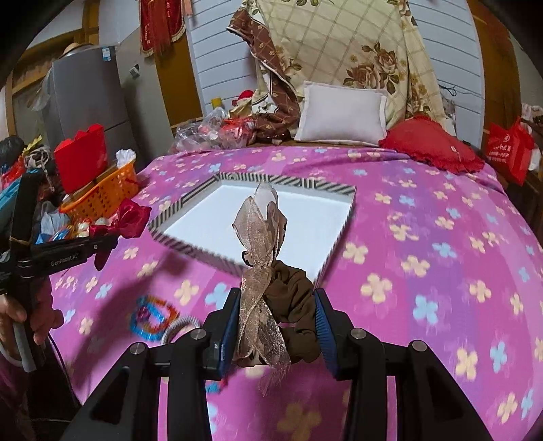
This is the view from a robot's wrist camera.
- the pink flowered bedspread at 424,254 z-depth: 247mm
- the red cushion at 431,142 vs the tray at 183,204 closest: the tray
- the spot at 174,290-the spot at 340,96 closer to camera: the spot at 174,290
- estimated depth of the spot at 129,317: 235mm
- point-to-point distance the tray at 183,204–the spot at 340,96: 868mm
